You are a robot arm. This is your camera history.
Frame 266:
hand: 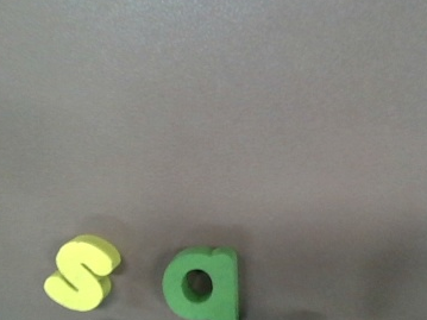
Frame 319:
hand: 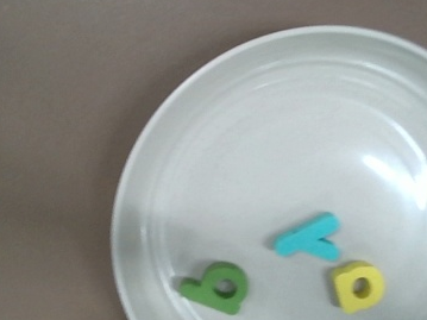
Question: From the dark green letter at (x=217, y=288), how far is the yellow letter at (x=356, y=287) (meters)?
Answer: 0.073

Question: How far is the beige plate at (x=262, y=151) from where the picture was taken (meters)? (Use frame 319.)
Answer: 0.228

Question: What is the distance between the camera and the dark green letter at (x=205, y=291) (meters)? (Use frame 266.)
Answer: 0.159

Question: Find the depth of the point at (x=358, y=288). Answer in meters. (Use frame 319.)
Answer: 0.237

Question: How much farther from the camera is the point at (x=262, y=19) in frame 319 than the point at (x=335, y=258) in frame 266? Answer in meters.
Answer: 0.072

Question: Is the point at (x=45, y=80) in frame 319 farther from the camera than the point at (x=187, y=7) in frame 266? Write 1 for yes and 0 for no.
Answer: 1

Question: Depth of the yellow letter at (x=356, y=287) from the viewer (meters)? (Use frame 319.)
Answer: 0.237

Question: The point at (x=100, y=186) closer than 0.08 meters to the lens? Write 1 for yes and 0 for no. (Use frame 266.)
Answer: 0

